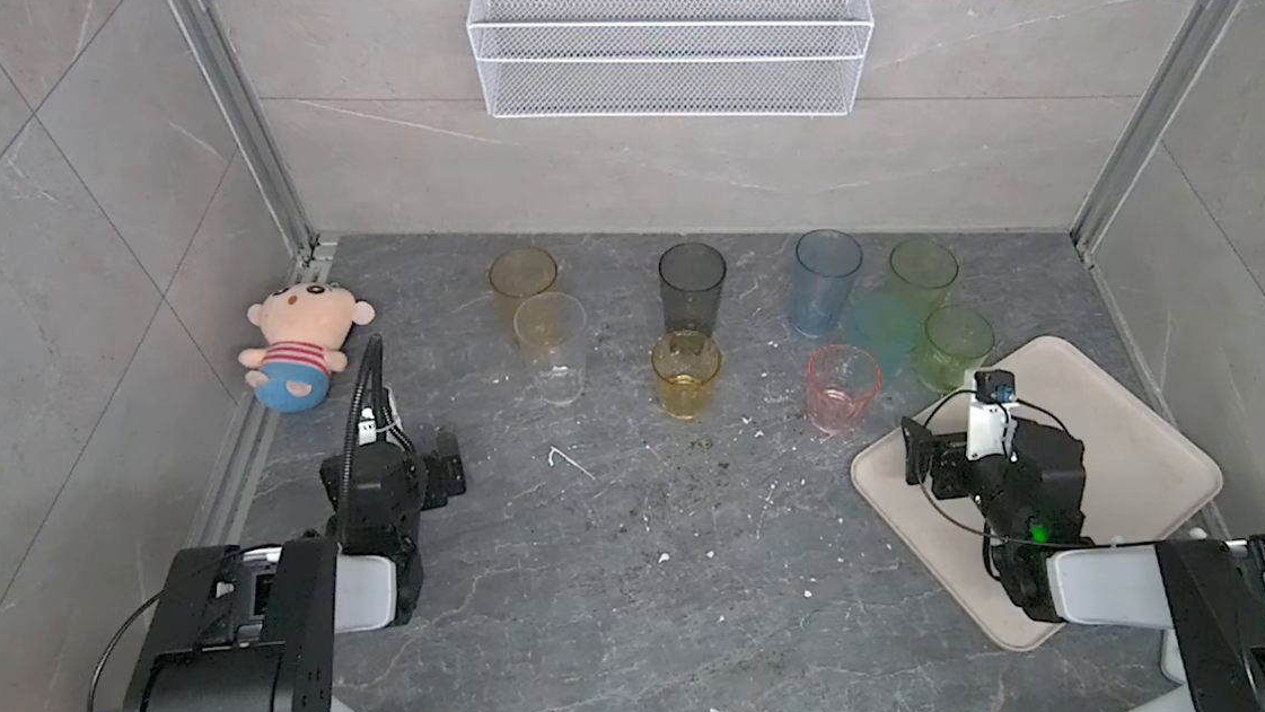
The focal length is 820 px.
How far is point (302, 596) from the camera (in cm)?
48.5
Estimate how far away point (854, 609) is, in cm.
87.9
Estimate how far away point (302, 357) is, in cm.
101.4
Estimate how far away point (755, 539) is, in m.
0.930
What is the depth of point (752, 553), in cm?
92.2
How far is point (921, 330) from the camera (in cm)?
102.0
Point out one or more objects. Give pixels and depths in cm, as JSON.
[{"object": "clear transparent glass", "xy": [548, 325], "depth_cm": 102.8}, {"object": "dark grey smoked glass", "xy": [691, 274], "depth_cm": 100.2}, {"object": "blue glass", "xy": [827, 261], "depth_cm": 102.3}, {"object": "tall green glass", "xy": [928, 277], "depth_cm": 100.3}, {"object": "pink glass", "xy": [840, 384], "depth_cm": 106.1}, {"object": "teal glass", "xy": [886, 322], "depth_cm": 104.8}]
